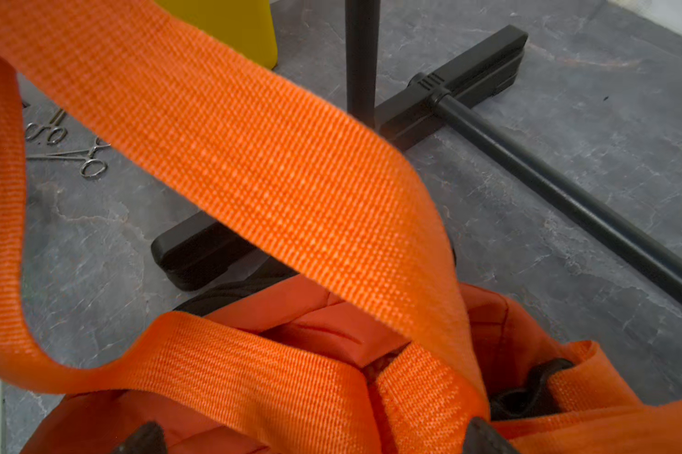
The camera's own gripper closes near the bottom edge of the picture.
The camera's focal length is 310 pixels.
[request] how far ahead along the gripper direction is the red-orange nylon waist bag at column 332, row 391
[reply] 21 millimetres.
